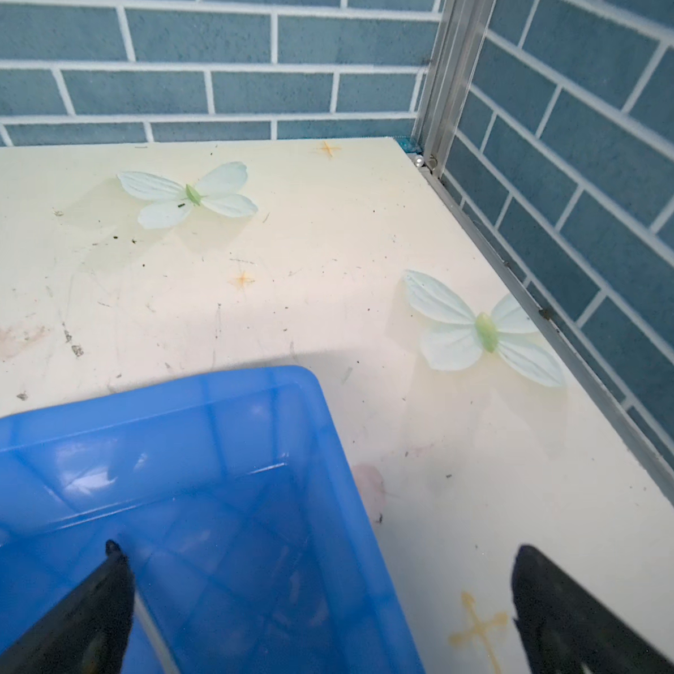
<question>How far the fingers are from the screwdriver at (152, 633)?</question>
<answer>0.082 meters</answer>
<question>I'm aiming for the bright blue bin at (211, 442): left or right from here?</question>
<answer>left</answer>
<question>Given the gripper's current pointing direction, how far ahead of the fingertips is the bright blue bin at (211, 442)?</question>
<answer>0.053 meters</answer>
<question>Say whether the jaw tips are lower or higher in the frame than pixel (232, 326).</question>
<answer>lower</answer>
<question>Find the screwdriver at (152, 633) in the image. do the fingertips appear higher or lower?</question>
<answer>higher</answer>
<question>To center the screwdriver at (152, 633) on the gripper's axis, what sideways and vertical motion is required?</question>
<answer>left 0.056 meters / down 0.057 meters</answer>
